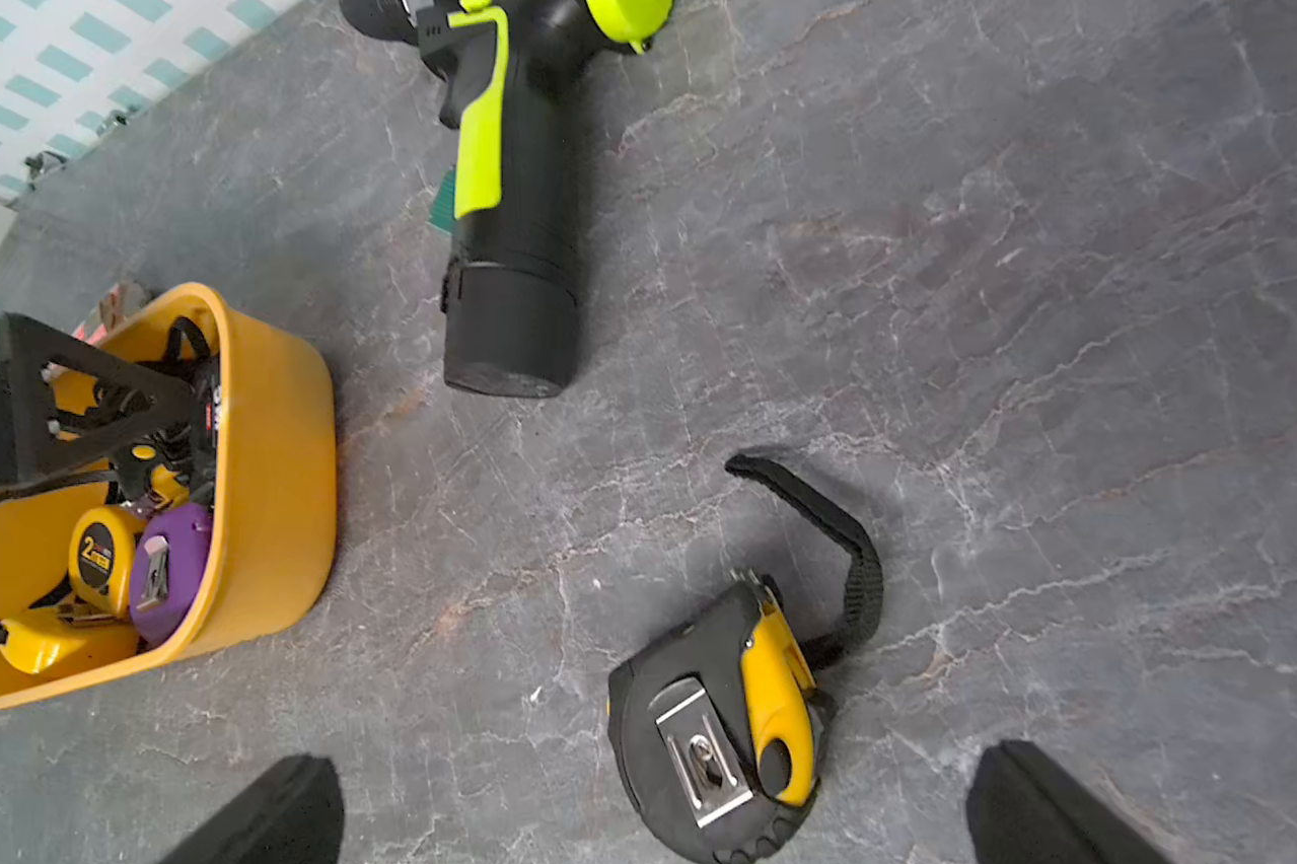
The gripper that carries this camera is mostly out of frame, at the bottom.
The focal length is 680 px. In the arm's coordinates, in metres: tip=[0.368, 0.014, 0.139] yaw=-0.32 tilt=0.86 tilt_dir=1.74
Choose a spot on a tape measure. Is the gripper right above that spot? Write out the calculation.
Tape measure: pixel (721, 736)
Going straight down, the gripper lands at: (866, 706)
Error right in the picture ≈ -0.032 m
Error up in the picture ≈ -0.006 m
Picture right, in the arm's axes = (cos(yaw), sin(yaw)) = (cos(-0.32), sin(-0.32)) = (0.949, -0.315)
Picture up, in the arm's axes = (-sin(yaw), cos(yaw)) = (0.315, 0.949)
Move = error right * picture right + error up * picture up = -0.032 * (0.949, -0.315) + (-0.006) * (0.315, 0.949) = (-0.032, 0.004) m
New position = tip + move = (0.368, 0.014) + (-0.032, 0.004) = (0.336, 0.018) m
Length of the move = sqrt((-0.032)^2 + 0.004^2) = 0.032 m
Lined up (within 0.02 m)? 0.032 >= 0.02, so no
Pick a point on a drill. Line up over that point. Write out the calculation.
Drill: pixel (516, 147)
Going straight down, the gripper lands at: (866, 706)
Error right in the picture ≈ -0.104 m
Error up in the picture ≈ 0.185 m
Picture right, in the arm's axes = (cos(yaw), sin(yaw)) = (cos(-0.32), sin(-0.32)) = (0.949, -0.315)
Picture up, in the arm's axes = (-sin(yaw), cos(yaw)) = (0.315, 0.949)
Move = error right * picture right + error up * picture up = -0.104 * (0.949, -0.315) + 0.185 * (0.315, 0.949) = (-0.040, 0.208) m
New position = tip + move = (0.368, 0.014) + (-0.040, 0.208) = (0.328, 0.222) m
Length of the move = sqrt((-0.040)^2 + 0.208^2) = 0.212 m
Already lined up (within 0.02 m)? 0.212 >= 0.02, so no
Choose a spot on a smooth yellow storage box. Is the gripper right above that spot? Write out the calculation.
Smooth yellow storage box: pixel (285, 483)
Going straight down, the gripper lands at: (866, 706)
Error right in the picture ≈ -0.243 m
Error up in the picture ≈ 0.078 m
Picture right, in the arm's axes = (cos(yaw), sin(yaw)) = (cos(-0.32), sin(-0.32)) = (0.949, -0.315)
Picture up, in the arm's axes = (-sin(yaw), cos(yaw)) = (0.315, 0.949)
Move = error right * picture right + error up * picture up = -0.243 * (0.949, -0.315) + 0.078 * (0.315, 0.949) = (-0.206, 0.151) m
New position = tip + move = (0.368, 0.014) + (-0.206, 0.151) = (0.162, 0.165) m
Length of the move = sqrt((-0.206)^2 + 0.151^2) = 0.255 m
Lined up (within 0.02 m)? 0.255 >= 0.02, so no
